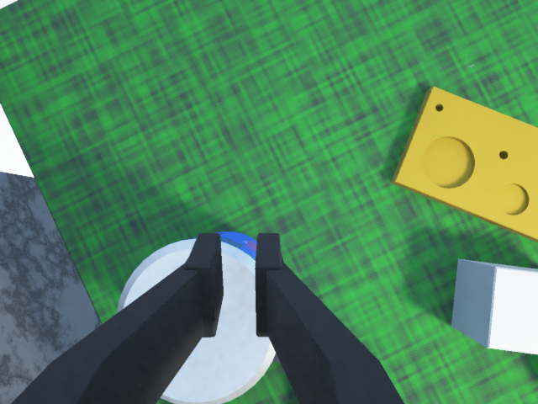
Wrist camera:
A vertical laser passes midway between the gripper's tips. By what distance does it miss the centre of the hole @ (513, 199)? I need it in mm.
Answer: Roughly 185 millimeters
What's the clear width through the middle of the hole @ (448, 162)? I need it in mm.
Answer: Roughly 38 millimeters
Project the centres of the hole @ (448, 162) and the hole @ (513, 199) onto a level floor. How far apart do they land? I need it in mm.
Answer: Roughly 52 millimeters
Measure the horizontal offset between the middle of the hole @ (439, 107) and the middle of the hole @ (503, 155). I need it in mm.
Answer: Roughly 57 millimeters
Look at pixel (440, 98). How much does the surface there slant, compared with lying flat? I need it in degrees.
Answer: Roughly 0 deg
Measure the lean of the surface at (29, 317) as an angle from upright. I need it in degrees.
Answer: Roughly 0 deg
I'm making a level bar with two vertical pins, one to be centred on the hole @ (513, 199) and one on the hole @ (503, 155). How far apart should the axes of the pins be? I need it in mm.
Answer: Roughly 32 millimeters
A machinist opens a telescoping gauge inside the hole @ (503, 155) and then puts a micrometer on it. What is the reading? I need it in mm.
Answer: Roughly 6 millimeters
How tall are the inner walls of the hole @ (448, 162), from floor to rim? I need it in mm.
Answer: Roughly 4 millimeters
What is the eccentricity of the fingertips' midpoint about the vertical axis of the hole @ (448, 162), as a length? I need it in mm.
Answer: Roughly 149 millimeters
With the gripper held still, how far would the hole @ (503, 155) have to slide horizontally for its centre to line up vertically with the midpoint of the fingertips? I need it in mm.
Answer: Roughly 188 millimeters
